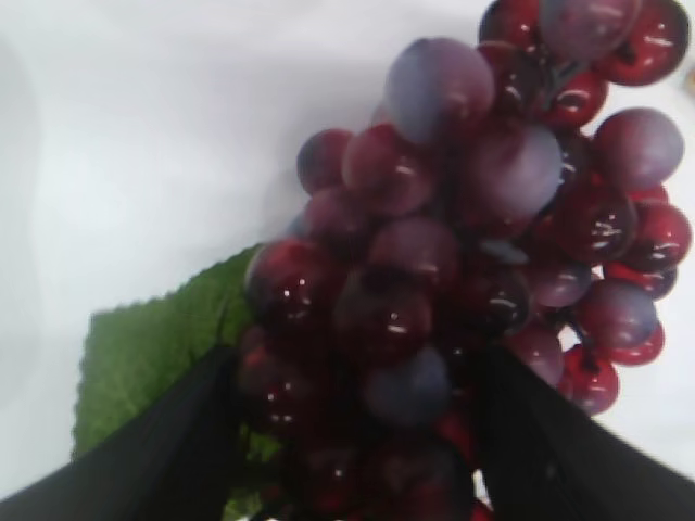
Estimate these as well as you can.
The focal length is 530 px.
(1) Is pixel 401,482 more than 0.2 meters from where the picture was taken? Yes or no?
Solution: No
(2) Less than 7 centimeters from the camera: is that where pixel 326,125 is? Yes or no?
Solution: No
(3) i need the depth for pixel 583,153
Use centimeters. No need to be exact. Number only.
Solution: 11
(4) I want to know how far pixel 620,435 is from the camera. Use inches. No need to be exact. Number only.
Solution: 7
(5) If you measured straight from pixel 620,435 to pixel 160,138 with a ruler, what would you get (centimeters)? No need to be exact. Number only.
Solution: 18
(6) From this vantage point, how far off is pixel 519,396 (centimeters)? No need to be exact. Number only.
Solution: 9
